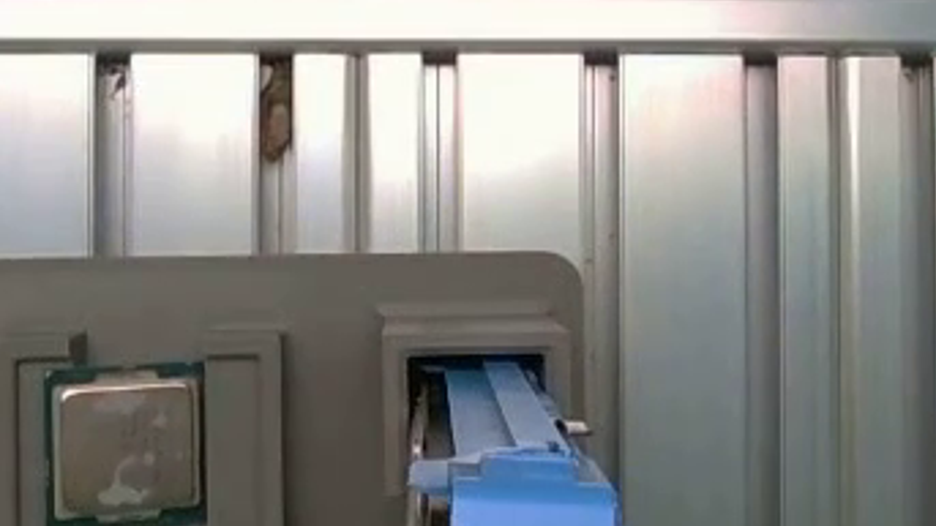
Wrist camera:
the processor chip width across:
3.3 cm
